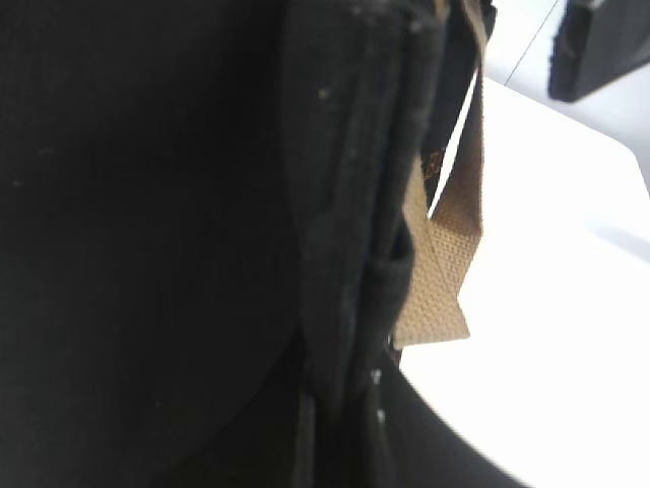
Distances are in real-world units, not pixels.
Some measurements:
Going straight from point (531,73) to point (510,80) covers 1.1 inches.
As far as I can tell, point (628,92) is 26.5 inches from the camera.
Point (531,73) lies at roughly 26.7 inches from the camera.
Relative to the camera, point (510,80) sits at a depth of 27.4 inches.
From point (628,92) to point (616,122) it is 1.6 inches.
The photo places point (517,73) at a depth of 27.3 inches.
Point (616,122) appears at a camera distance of 27.1 inches.
